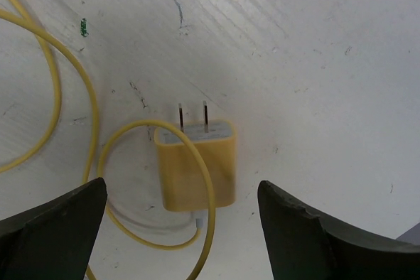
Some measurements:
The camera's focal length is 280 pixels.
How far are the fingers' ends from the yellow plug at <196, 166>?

1.6 cm.

